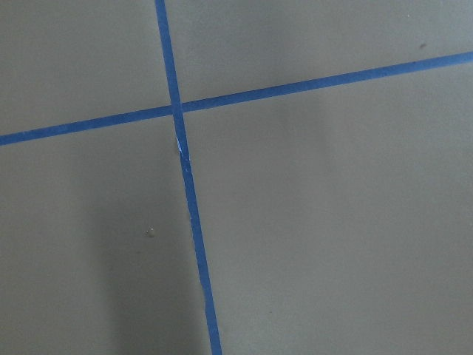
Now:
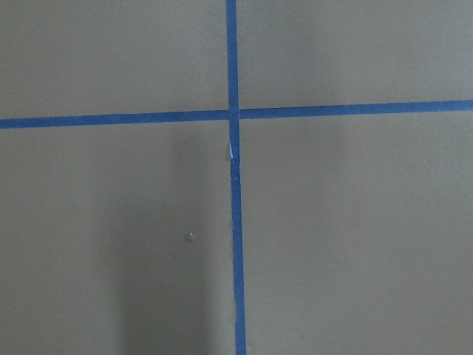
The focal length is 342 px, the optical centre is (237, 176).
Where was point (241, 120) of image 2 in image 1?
[184, 114]
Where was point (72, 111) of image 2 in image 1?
[20, 127]
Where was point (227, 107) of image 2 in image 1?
[169, 102]
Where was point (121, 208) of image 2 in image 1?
[81, 214]
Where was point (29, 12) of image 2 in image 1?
out of view
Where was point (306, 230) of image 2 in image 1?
[260, 210]
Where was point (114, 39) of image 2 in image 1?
[50, 51]
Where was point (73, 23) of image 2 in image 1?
[9, 41]
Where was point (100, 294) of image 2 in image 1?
[72, 299]
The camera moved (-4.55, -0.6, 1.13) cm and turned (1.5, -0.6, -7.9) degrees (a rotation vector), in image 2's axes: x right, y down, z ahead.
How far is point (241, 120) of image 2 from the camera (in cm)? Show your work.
In image 1: (184, 114)
Lens distortion: small
Corrected for the turn = (184, 114) rotated by (-1.5, 0.6, 7.9) degrees = (196, 117)
Parallax in x = 196 - 241 = -45 px
Pixels from centre = 196 - 237 = -41 px
Depth = (focal length * move right - pixels from centre * move ahead) / parallax = (342 * (-4.55) - (-41) * 1.13) / (-45) = (-1556.1 - (-46.33)) / (-45) = -1509.77 / (-45) = 33.6 cm
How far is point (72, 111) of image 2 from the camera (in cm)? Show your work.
In image 1: (20, 127)
Lens distortion: small
Corrected for the turn = (20, 127) rotated by (-1.5, 0.6, 7.9) degrees = (34, 108)
Parallax in x = 34 - 72 = -38 px
Pixels from centre = 34 - 237 = -203 px
Depth = (focal length * move right - pixels from centre * move ahead) / parallax = (342 * (-4.55) - (-203) * 1.13) / (-38) = (-1556.1 - (-229.39)) / (-38) = -1326.71 / (-38) = 34.9 cm
